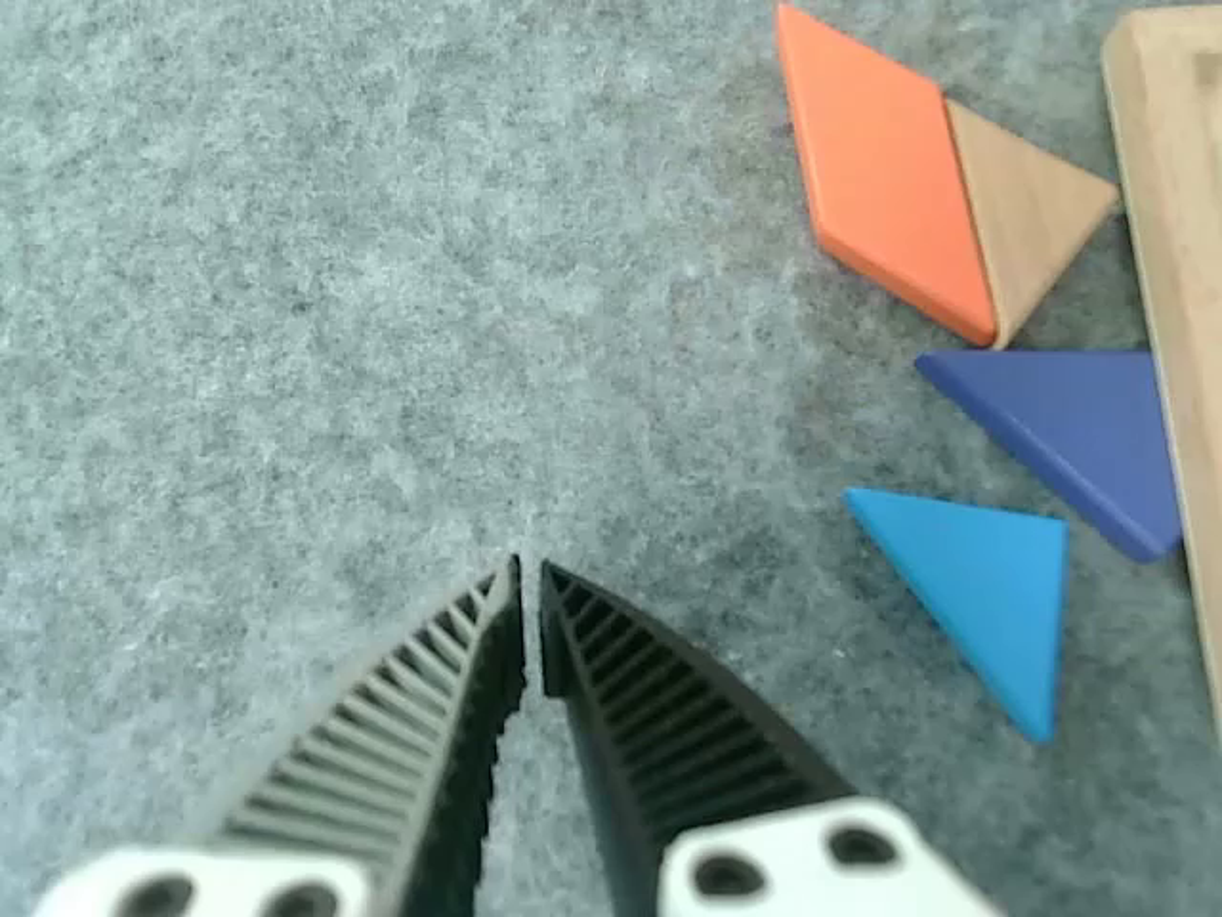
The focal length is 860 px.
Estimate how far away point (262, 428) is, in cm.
16.4
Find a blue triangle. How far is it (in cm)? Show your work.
Pixel: (976, 583)
Endpoints: (938, 623), (1067, 523)
Apparent span = √((1067 - 938)² + (623 - 523)²) = 163 px
Physical span ≈ 2.4 cm
Depth = focal length × physical span / apparent span = 860 × 2.4 / 163 = 12.7 cm
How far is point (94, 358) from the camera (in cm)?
17.4
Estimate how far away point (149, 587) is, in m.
0.16
